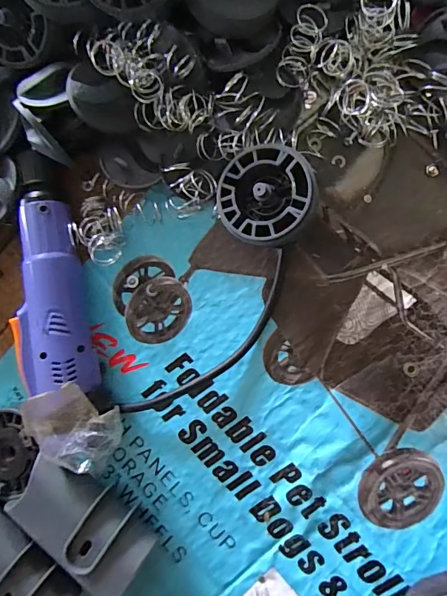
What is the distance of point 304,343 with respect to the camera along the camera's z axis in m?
0.302

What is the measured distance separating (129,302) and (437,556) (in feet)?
0.905

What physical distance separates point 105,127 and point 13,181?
85mm

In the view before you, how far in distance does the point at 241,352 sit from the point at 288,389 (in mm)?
43

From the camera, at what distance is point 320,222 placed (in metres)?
0.296

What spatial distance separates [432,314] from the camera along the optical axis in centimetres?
28.5

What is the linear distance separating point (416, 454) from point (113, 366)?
0.753 feet

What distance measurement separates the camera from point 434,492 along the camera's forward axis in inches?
11.24

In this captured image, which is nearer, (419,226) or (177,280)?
(419,226)

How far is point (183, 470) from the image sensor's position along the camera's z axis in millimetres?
325

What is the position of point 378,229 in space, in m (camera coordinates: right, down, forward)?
(0.110, -0.049, 0.288)

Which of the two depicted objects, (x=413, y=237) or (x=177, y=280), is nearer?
(x=413, y=237)

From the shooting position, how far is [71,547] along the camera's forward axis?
300 millimetres

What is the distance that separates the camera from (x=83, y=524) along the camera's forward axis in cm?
30.1

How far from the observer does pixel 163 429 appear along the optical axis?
1.076 ft

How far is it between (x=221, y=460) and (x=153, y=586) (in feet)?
0.361

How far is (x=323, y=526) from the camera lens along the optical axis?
303mm

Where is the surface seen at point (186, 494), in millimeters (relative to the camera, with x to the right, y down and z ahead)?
(-27, 145, 325)

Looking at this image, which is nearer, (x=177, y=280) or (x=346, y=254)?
(x=346, y=254)

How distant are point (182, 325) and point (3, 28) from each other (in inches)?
10.16

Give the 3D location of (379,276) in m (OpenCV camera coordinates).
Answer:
(0.110, -0.016, 0.290)
